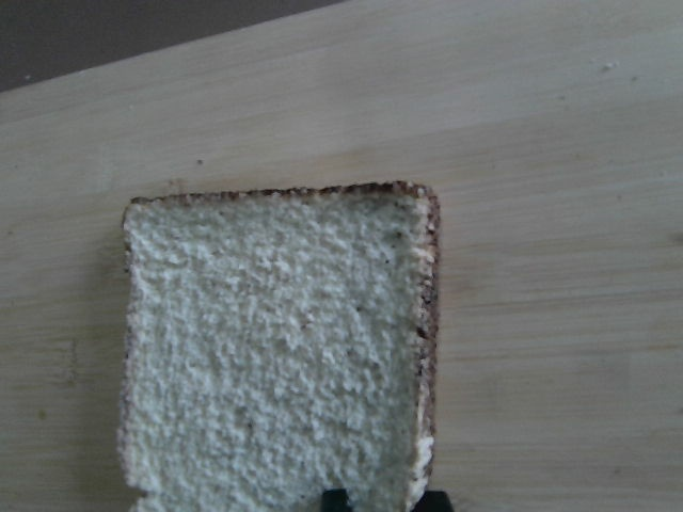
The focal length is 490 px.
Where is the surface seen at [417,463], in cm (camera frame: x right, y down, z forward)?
(2.2, 6.1, 14.4)

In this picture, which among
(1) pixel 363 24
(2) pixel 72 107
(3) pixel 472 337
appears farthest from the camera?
(2) pixel 72 107

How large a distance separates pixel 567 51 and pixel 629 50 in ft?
0.06

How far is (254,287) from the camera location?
6.35 inches

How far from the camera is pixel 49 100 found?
21.2 centimetres

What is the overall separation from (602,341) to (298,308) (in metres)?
0.09

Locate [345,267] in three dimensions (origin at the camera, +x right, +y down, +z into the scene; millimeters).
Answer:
(1, 4, 154)

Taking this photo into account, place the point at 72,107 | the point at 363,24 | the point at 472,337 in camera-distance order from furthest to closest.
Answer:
the point at 72,107 → the point at 363,24 → the point at 472,337

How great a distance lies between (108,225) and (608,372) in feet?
0.60

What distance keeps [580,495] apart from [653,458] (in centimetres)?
2.3

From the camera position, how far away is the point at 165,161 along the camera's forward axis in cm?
19.0

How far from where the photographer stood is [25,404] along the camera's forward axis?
0.20 metres

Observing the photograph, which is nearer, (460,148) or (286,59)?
(460,148)

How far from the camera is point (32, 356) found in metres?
0.20

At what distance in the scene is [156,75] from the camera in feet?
0.65

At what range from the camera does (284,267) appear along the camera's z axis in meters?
0.16

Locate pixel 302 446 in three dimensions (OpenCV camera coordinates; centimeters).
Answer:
(-1.2, 6.0, 15.3)

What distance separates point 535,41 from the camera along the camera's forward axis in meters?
0.16

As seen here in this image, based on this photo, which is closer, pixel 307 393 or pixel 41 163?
pixel 307 393

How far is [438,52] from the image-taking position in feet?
0.54

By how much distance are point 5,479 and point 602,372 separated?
22.5 cm

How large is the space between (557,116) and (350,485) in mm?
129

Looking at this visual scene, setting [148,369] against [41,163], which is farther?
[41,163]
